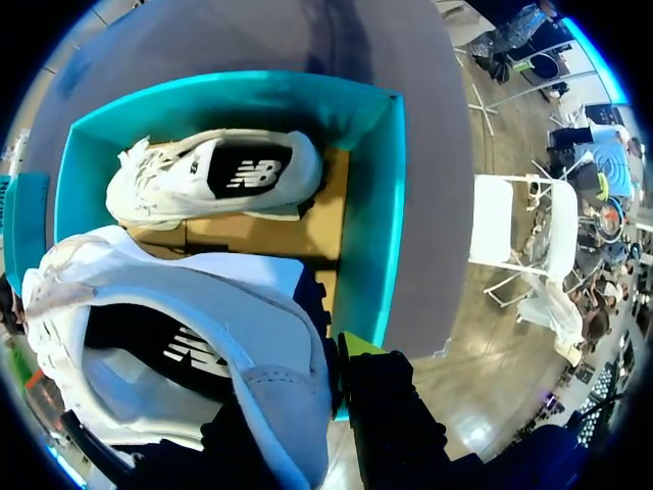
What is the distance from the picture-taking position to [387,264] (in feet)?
0.486

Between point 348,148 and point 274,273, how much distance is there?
205 mm

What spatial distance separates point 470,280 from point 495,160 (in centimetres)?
95.5

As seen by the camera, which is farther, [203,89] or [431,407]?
[431,407]

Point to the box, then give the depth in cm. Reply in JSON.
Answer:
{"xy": [372, 226], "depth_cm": 17.7}

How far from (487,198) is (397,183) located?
2.908 feet

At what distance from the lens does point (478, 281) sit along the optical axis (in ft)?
4.169

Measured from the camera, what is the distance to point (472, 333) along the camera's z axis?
134.7 centimetres

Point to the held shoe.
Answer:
(205,338)

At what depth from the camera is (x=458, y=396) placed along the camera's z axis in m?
1.481

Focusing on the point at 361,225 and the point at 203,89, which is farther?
the point at 361,225

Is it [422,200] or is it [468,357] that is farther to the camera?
[468,357]

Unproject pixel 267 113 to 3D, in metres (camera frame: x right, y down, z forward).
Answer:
(-0.055, -0.131, 0.173)

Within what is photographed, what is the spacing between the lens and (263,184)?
0.688 ft

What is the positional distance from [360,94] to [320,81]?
0.105ft

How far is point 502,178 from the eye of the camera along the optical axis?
28.34 inches

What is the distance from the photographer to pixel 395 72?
259mm

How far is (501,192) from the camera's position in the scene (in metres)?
0.729

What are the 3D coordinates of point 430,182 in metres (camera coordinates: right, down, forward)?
(0.162, -0.104, 0.293)
